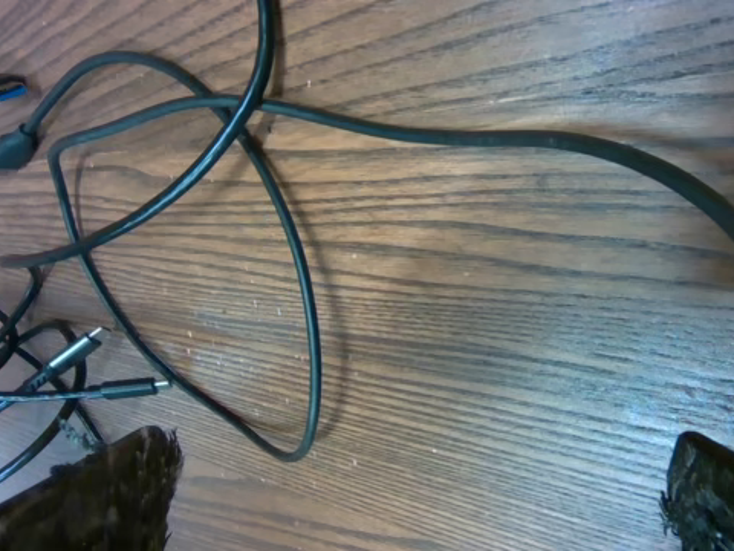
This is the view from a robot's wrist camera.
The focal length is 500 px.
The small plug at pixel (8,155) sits 26.7 centimeters from the gripper's fingertips.
